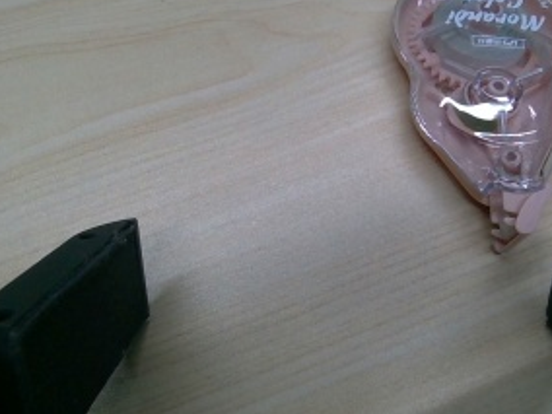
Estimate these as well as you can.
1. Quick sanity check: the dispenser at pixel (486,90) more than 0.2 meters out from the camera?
no
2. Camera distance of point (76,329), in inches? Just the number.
3
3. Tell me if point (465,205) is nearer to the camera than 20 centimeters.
yes
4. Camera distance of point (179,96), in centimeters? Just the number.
13
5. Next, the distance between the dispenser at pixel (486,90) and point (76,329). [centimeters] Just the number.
11
